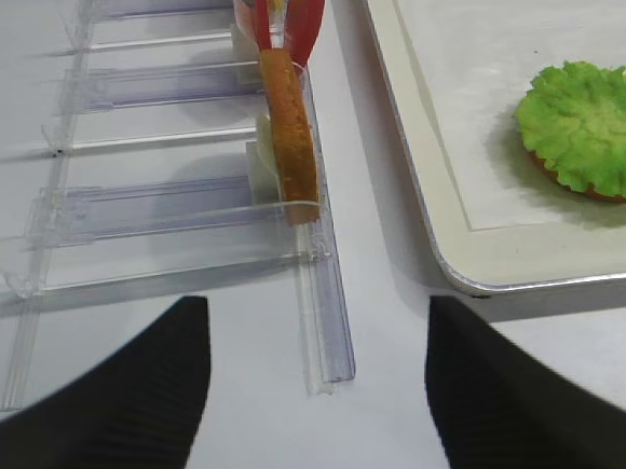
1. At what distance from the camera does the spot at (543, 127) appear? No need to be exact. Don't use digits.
thirty-seven centimetres
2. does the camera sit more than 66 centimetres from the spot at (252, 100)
no
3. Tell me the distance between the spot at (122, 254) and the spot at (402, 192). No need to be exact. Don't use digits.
twenty centimetres
